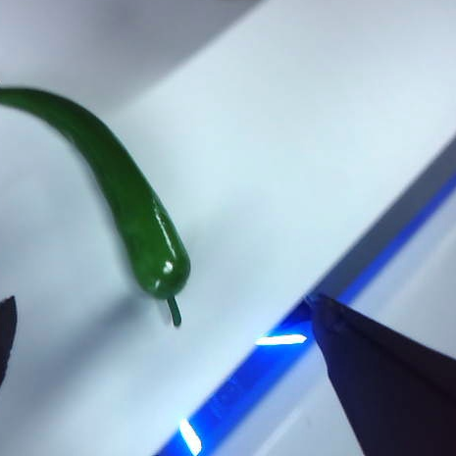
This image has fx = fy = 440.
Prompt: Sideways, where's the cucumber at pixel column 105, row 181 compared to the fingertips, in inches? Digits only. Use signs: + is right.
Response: -1.3

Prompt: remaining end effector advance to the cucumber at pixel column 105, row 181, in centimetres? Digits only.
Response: 11.9

